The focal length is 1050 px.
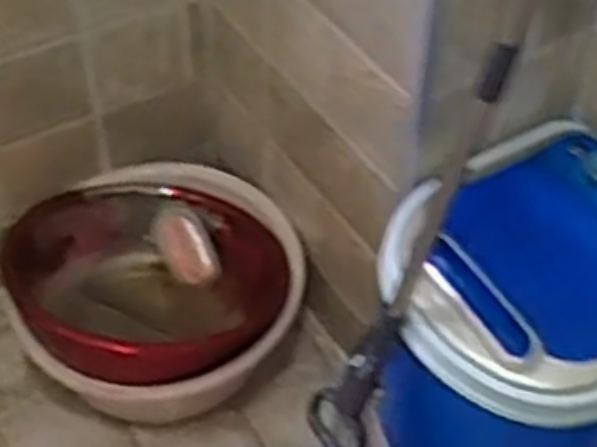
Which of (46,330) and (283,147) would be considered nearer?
(46,330)

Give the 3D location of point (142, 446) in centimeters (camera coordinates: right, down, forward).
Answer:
(-21.6, 30.7, 151.0)

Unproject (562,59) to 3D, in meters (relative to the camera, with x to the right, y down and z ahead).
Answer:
(0.309, -0.191, 1.197)

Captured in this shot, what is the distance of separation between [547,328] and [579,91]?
1.004ft

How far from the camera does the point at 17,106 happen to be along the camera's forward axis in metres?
1.477

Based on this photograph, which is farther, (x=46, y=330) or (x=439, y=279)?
(x=46, y=330)

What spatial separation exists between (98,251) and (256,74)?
37.3cm

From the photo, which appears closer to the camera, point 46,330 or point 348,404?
point 348,404

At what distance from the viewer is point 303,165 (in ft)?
4.766

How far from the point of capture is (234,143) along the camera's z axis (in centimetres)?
160.3

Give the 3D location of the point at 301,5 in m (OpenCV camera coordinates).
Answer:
(0.004, -0.267, 1.263)

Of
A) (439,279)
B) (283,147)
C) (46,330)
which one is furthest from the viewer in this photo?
(283,147)

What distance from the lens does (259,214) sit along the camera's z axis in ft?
5.371

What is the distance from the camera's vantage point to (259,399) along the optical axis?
1.565 metres

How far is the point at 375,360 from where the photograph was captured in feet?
3.742

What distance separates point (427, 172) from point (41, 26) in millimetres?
567

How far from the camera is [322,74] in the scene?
51.62 inches

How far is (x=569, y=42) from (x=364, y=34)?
238 mm

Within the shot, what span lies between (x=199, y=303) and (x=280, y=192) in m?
0.222

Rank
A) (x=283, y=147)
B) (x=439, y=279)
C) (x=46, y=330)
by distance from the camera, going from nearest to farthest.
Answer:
1. (x=439, y=279)
2. (x=46, y=330)
3. (x=283, y=147)

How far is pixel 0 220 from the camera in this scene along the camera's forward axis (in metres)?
1.607

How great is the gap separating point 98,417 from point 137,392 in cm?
15.1

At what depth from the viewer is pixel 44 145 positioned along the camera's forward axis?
154.9 cm
